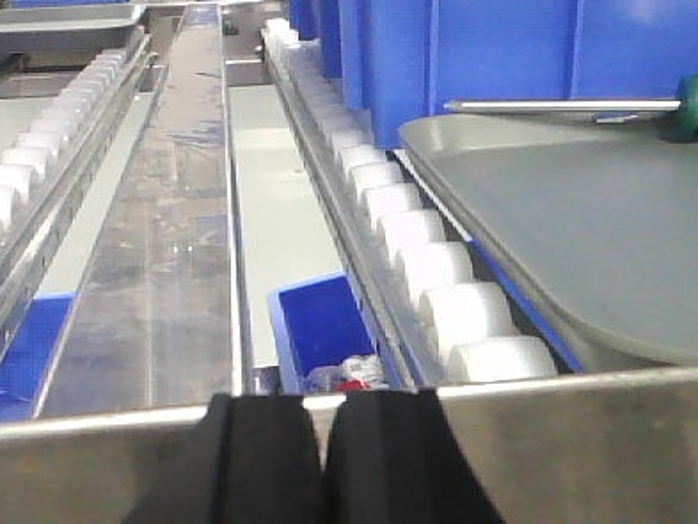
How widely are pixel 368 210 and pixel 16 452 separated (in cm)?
24.3

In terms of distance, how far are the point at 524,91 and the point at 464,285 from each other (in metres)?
0.161

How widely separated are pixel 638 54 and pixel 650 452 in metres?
0.289

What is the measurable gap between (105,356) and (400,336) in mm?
105

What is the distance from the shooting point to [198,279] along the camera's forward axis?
236mm

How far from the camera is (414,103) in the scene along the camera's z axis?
0.400 m

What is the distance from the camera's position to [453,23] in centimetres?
38.6

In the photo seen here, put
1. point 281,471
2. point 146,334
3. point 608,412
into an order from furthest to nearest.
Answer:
point 146,334, point 608,412, point 281,471

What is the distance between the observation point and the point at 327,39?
0.551 meters

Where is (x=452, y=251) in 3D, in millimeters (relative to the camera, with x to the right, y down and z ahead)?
(36, -4, 302)

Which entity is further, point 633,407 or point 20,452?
point 633,407

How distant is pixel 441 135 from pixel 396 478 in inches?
12.42

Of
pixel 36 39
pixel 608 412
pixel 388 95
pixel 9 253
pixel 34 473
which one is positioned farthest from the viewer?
pixel 36 39

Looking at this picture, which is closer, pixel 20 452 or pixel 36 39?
pixel 20 452

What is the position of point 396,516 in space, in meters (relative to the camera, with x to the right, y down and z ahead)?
(0.004, 0.023, 0.082)

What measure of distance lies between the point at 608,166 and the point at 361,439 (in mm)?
292

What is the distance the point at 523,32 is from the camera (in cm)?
38.9

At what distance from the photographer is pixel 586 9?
38.8cm

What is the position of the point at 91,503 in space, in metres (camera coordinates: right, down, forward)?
(-0.037, 0.035, 0.128)

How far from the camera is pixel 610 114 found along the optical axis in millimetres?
393

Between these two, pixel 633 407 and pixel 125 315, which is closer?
pixel 633 407

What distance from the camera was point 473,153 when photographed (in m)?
0.385

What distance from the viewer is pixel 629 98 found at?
1.322 feet
